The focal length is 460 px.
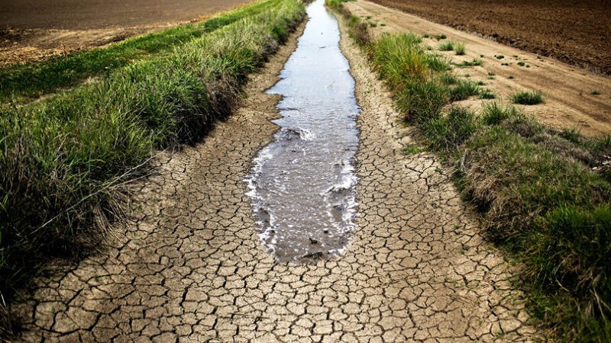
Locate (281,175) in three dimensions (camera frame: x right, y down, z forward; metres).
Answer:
(-0.38, 0.07, 7.29)

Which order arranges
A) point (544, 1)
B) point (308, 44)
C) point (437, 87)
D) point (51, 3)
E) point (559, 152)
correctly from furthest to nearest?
point (51, 3) → point (544, 1) → point (308, 44) → point (437, 87) → point (559, 152)

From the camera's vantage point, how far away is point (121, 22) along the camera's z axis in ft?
85.6

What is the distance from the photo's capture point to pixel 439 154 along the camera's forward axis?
22.8 feet

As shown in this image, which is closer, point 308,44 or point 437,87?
point 437,87

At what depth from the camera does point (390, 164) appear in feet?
23.9

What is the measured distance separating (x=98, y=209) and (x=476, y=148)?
189 inches

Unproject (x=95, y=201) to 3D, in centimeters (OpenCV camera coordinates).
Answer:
(-226, 33, 497)

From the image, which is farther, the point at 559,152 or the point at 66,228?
the point at 559,152

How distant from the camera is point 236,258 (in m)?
5.09

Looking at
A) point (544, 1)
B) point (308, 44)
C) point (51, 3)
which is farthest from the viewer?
point (51, 3)

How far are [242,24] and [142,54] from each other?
458cm

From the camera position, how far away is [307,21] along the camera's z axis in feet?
95.6

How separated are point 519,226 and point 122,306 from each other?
3.88 m

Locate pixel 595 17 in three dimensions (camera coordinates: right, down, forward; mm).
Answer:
(13149, -7016, 20891)

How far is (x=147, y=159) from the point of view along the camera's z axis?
637 cm

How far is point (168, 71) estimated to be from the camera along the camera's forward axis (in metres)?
8.87

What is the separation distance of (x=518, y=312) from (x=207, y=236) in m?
3.38

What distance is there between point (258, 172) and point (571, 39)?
1439cm

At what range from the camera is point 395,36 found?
45.4ft

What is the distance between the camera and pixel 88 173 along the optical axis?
5.21 meters

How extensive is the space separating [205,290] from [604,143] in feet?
18.1

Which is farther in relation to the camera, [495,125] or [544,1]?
[544,1]
